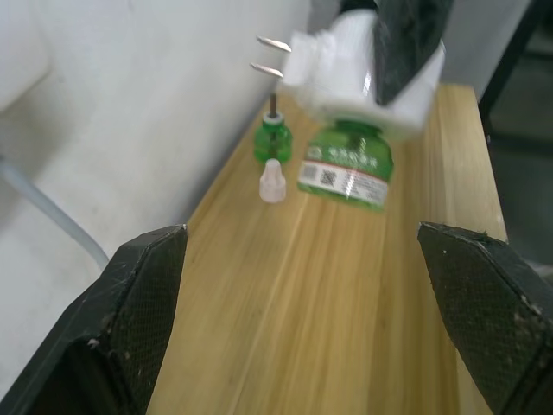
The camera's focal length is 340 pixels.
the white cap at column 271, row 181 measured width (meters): 0.022
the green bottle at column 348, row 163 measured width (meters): 0.037
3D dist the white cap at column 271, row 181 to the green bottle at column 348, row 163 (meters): 0.164
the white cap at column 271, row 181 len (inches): 1.5
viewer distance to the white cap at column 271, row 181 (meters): 0.297
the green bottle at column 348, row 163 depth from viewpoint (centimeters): 13.7
